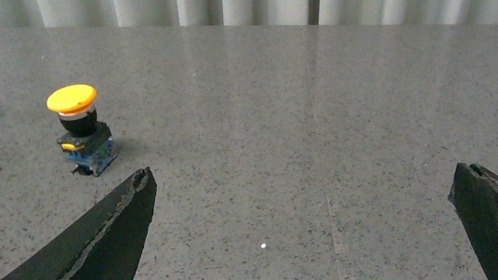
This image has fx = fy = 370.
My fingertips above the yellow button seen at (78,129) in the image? no
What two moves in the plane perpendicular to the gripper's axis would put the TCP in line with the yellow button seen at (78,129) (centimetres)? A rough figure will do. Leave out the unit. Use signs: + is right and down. (-17, 11)
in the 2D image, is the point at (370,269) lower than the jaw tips yes
